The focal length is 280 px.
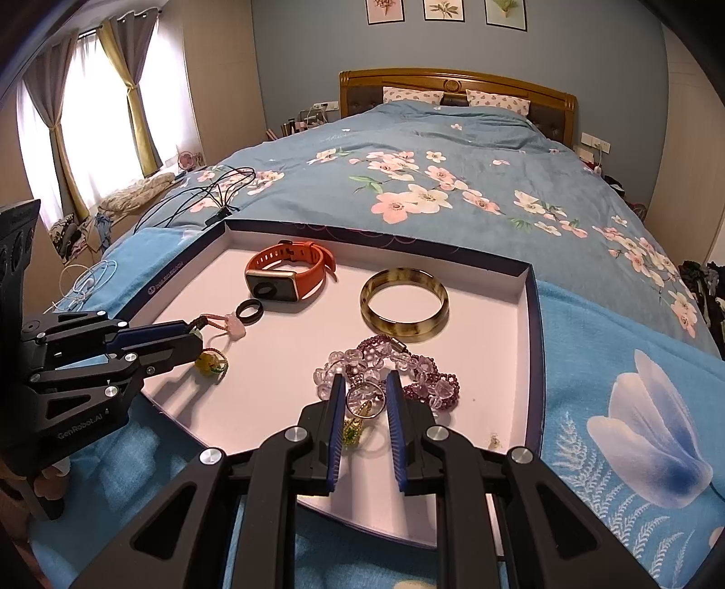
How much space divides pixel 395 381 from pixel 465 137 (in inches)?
53.11

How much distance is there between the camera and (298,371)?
0.16 m

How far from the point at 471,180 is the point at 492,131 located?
946 mm

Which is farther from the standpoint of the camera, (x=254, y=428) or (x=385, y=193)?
(x=385, y=193)

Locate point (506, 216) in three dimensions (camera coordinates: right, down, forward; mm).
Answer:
(271, -185, 457)

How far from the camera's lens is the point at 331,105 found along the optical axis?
6.216 feet

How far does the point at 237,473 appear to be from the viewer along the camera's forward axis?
0.214ft

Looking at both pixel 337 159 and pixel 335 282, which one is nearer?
pixel 335 282

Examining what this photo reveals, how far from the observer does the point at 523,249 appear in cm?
36.1

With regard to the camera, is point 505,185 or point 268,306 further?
point 505,185

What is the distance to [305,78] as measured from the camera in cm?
176.4

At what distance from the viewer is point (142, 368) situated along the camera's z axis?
4.33 inches

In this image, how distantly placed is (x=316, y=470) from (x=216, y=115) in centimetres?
272.0

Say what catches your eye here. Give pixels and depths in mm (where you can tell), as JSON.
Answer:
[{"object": "orange smartwatch", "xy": [290, 267]}, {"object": "silver ring", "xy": [365, 399]}, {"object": "mottled bangle", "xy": [404, 302]}, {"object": "light blue blanket", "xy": [635, 408]}, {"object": "black ring", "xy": [250, 311]}, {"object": "shallow white tray", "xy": [480, 317], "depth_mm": 183}]

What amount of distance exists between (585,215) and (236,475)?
0.83 m

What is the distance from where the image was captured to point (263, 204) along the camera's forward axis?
481 millimetres

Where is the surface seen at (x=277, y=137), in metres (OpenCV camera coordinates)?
(-0.870, -1.789, 2.309)

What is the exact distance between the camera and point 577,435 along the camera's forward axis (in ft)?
0.38
